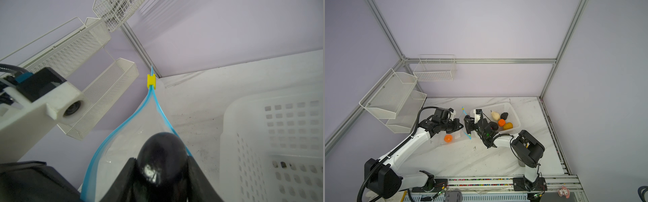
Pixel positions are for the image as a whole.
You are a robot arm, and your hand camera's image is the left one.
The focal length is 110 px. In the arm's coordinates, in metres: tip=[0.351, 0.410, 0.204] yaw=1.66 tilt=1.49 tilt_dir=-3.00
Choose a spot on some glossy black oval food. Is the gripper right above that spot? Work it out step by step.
Glossy black oval food: pixel (160, 145)
Where the gripper would land: (158, 162)
Gap right in the picture ≈ 0.013 m
Gap up in the picture ≈ 0.000 m
Picture right, in the arm's axes = (cos(yaw), sin(yaw)) = (cos(1.66), sin(1.66)) = (-0.089, 0.996)
Picture up, in the arm's axes = (-sin(yaw), cos(yaw)) = (-0.996, -0.089)
Move = gap right × picture right + gap up × picture up = 0.013 × (-0.089, 0.996) + 0.000 × (-0.996, -0.089) = (-0.001, 0.013) m
New position = tip + move = (0.351, 0.410) + (-0.001, 0.013) = (0.350, 0.423) m
Distance to move = √((-0.001)² + 0.013²) = 0.013 m
Lined up (within 0.02 m)? 0.013 < 0.02, so yes
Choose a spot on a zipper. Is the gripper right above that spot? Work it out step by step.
Zipper: pixel (90, 174)
Where the gripper would land: (158, 162)
Gap right in the picture ≈ -0.063 m
Gap up in the picture ≈ 0.001 m
Picture right, in the arm's axes = (cos(yaw), sin(yaw)) = (cos(1.66), sin(1.66)) = (-0.089, 0.996)
Picture up, in the arm's axes = (-sin(yaw), cos(yaw)) = (-0.996, -0.089)
Move = gap right × picture right + gap up × picture up = -0.063 × (-0.089, 0.996) + 0.001 × (-0.996, -0.089) = (0.005, -0.063) m
New position = tip + move = (0.351, 0.410) + (0.005, -0.063) = (0.356, 0.347) m
Distance to move = √(0.005² + (-0.063)²) = 0.063 m
Lined up (within 0.02 m)? 0.063 ≥ 0.02, so no
